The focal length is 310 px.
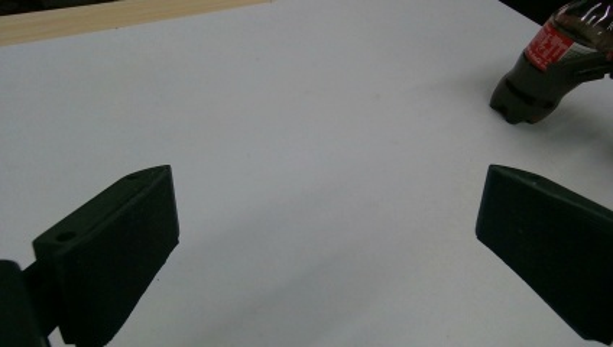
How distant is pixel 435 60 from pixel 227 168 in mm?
308

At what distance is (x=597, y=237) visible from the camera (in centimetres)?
6.6

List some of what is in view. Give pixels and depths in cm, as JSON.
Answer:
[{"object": "bottle", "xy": [529, 84], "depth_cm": 33.0}]

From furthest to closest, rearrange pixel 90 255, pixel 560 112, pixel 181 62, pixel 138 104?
1. pixel 560 112
2. pixel 181 62
3. pixel 138 104
4. pixel 90 255

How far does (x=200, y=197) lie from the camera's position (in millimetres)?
245

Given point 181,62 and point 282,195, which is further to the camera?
point 181,62

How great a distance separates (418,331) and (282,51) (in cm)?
31.3

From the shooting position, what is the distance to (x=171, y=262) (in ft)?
0.70

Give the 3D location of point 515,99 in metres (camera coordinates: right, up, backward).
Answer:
(0.230, 0.082, -0.343)

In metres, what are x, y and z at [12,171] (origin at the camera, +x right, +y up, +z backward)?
(-0.221, 0.002, -0.234)

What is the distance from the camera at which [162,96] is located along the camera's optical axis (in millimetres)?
299

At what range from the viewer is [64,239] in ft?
0.20

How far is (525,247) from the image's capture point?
81mm

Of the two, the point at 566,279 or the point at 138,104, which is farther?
the point at 138,104

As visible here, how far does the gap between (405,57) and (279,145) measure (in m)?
0.22

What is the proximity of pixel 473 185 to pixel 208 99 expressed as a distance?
0.871 feet

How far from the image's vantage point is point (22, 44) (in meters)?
0.31

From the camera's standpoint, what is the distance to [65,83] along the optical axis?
0.29m
